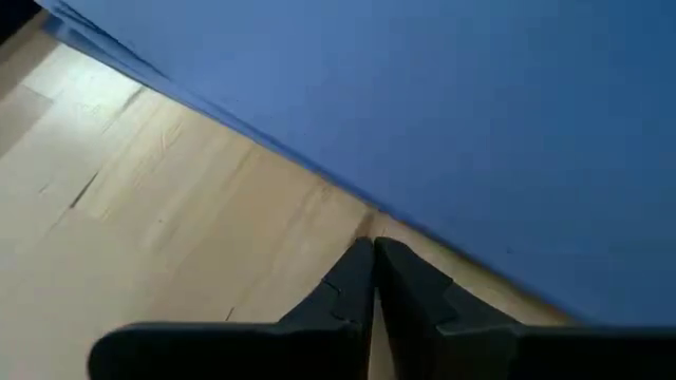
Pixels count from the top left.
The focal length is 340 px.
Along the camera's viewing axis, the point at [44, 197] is 0.120 m out.
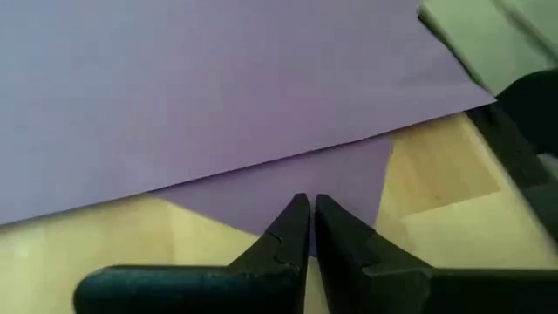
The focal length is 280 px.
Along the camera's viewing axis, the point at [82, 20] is 0.155 m out.
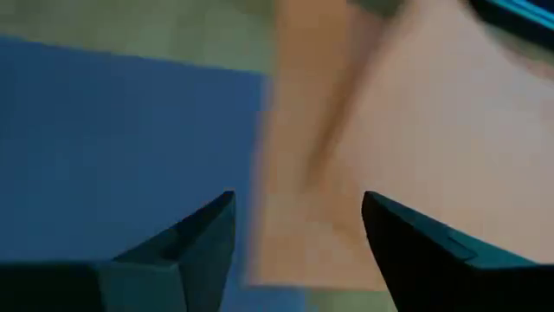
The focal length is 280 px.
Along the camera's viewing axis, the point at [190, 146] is 0.183 m out.
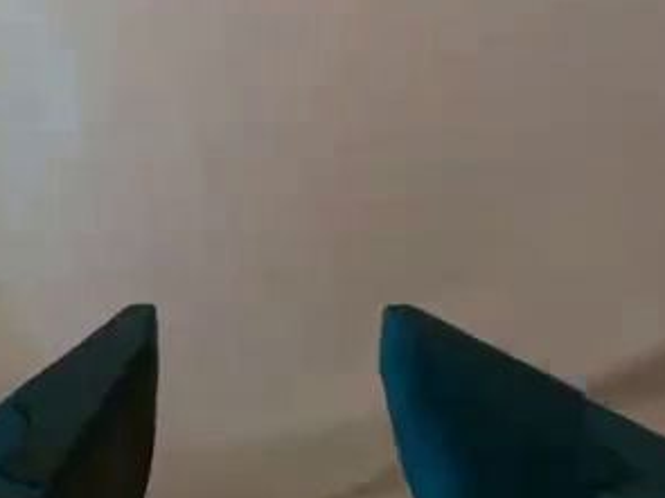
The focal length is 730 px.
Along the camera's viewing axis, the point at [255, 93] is 0.183 m out.
